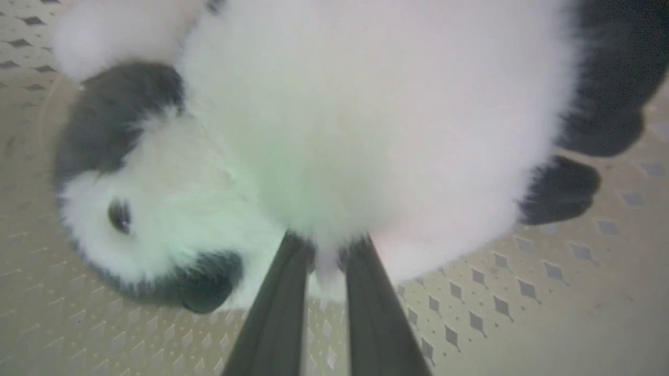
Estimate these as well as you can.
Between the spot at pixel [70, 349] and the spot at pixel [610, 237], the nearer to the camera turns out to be the spot at pixel [610, 237].
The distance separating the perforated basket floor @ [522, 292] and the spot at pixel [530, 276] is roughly 0.3 inches.
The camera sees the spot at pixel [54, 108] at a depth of 5.6 inches.
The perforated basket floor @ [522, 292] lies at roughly 4.0 inches from the camera.
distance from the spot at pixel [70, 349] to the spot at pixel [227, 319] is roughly 3.3 inches
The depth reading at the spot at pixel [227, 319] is 7.0 inches.
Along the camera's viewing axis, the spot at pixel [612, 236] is 3.4 inches out.
